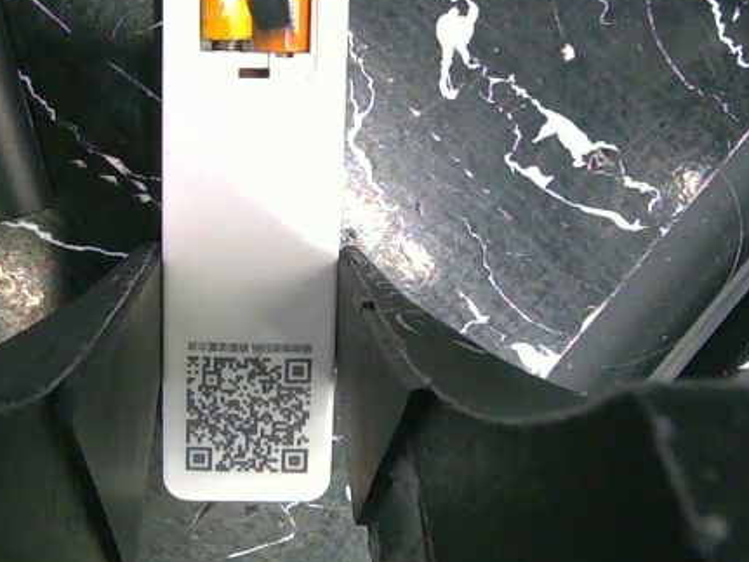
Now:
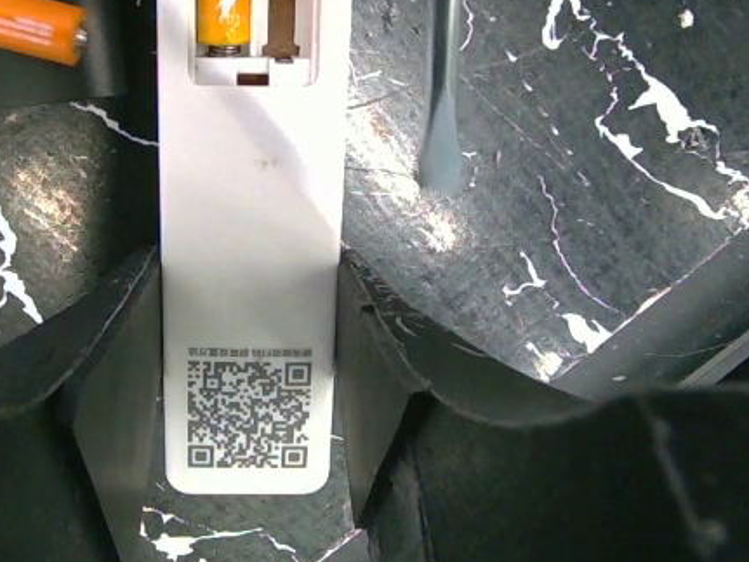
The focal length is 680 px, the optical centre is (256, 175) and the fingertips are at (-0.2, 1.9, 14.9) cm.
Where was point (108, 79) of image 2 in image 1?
[35, 195]
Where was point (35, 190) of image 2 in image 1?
out of view
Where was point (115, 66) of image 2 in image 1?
[39, 183]
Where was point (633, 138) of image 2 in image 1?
[542, 168]
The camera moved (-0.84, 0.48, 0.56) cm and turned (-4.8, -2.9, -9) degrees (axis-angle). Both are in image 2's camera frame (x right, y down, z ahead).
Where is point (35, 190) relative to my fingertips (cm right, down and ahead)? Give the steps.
Match in image 1: out of view, so can't triangulate
Estimated depth ≈ 14.6 cm
Right of the camera = (x - centre x) * depth / focal length = (35 - 256) * 14.6 / 680 = -4.7 cm
Down from the camera = (y - centre y) * depth / focal length = (190 - 175) * 14.6 / 680 = 0.3 cm
From the fingertips = (right, down, depth) - fingertips = (-4.7, 0.3, 14.6) - (-0.2, 1.9, 14.9) = (-4.5, -1.6, -0.3) cm
Is that point where the fingertips would close? maybe
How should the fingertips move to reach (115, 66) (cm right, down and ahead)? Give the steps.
Match in image 1: (39, 183)
Lens distortion: small
With the camera's turn undone = (39, 183) rotated by (4.8, 2.9, 9) degrees = (81, 95)
Shift in x = 81 - 115 = -34 px
Pixels from centre = 81 - 256 = -175 px
Depth = (focal length * move right - pixels from centre * move ahead) / shift = (680 * (-0.84) - (-175) * 0.56) / (-34) = (-571.2 - (-98)) / (-34) = -473.2 / (-34) = 13.9 cm
Right of the camera = (x - centre x) * depth / focal length = (115 - 256) * 13.9 / 680 = -2.9 cm
Down from the camera = (y - centre y) * depth / focal length = (66 - 175) * 13.9 / 680 = -2.2 cm
From the fingertips = (right, down, depth) - fingertips = (-2.9, -2.2, 13.9) - (-0.2, 1.9, 14.9) = (-2.7, -4.1, -1.0) cm
Is that point where the fingertips would close? no
